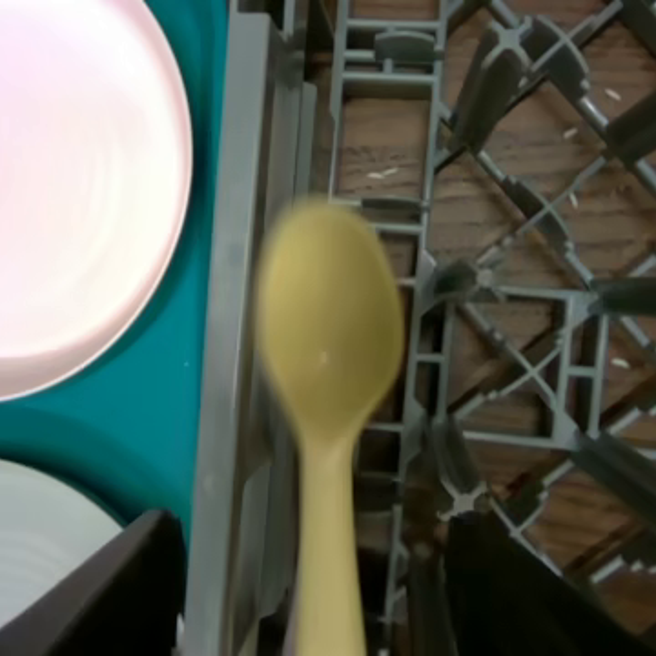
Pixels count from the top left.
### Checking alignment with the teal tray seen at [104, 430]: does the arm go left or right?
left

### fingertips to the teal tray, forward component along the approach axis only?
13 cm

